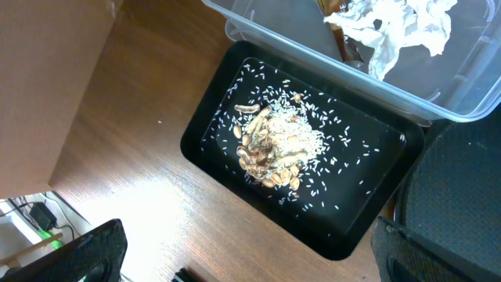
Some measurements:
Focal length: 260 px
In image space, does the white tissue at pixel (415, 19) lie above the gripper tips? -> yes
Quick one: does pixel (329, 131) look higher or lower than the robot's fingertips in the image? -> higher
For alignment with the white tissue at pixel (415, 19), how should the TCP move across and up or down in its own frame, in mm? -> right 181 mm, then up 72 mm
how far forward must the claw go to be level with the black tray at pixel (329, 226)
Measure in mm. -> approx. 185 mm
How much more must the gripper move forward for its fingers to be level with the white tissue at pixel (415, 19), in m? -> approx. 0.239 m
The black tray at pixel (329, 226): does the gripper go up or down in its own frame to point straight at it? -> down
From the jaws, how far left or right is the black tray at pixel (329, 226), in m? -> right 0.106 m
